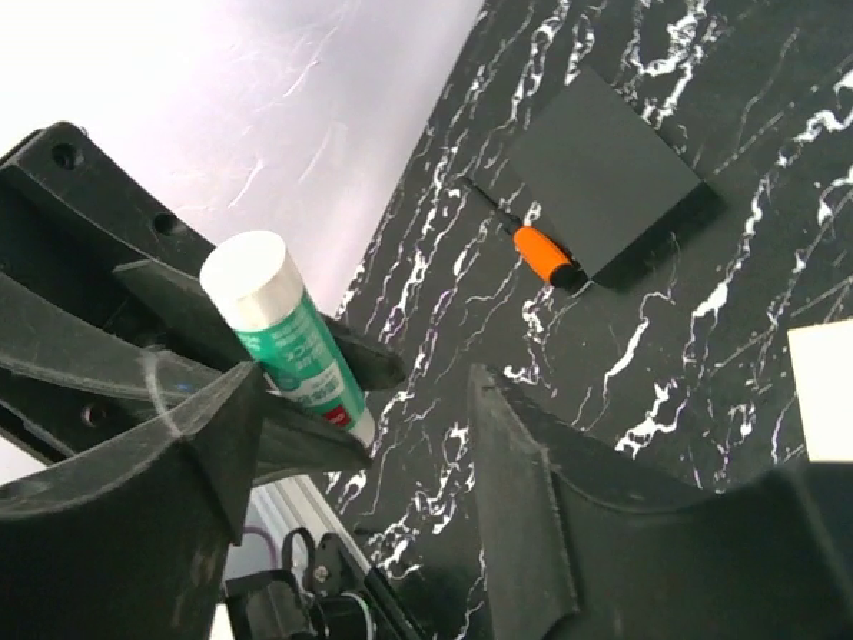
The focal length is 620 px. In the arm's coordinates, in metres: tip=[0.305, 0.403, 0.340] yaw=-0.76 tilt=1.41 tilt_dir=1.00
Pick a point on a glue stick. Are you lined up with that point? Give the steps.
Glue stick: pixel (254, 284)
Where the gripper would land if lowered straight down: (808, 497)
Gap right in the picture ≈ 0.005 m, ignoring height (the point only appears left of the landing spot because of the viewpoint)
Gap up in the picture ≈ 0.012 m
Picture right, in the arm's axes = (cos(yaw), sin(yaw)) = (cos(-0.76), sin(-0.76)) = (0.725, -0.689)
Picture up, in the arm's axes = (-sin(yaw), cos(yaw)) = (0.689, 0.725)
Move = gap right * picture right + gap up * picture up = 0.005 * (0.725, -0.689) + 0.012 * (0.689, 0.725) = (0.012, 0.005) m
Goal = tip + move = (0.305, 0.403) + (0.012, 0.005) = (0.317, 0.408) m
Length of the move = sqrt(0.012^2 + 0.005^2) = 0.013 m
Lined up (within 0.02 m)? 0.013 < 0.02, so yes
